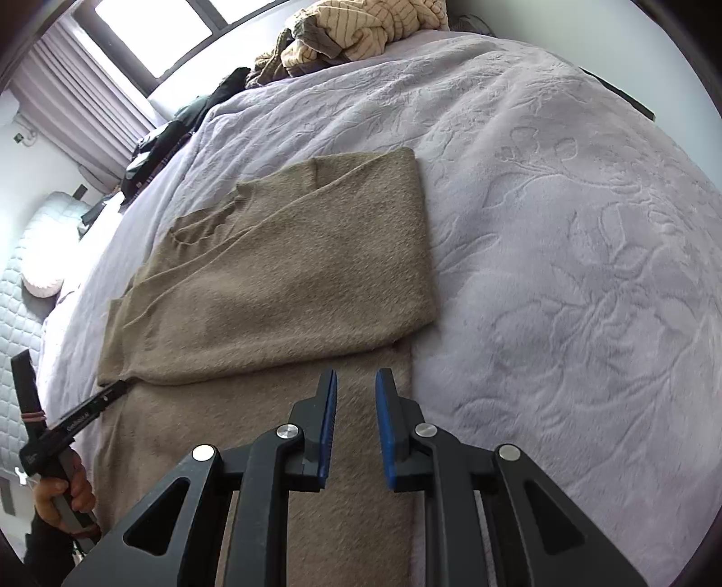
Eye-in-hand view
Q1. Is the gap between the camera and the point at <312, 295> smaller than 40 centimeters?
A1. Yes.

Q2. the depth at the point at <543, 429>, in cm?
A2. Approximately 8.8 centimeters.

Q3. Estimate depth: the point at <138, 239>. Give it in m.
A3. Approximately 0.415 meters.

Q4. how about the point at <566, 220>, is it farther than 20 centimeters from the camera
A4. No.

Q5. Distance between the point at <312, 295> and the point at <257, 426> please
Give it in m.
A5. Approximately 0.088 meters.

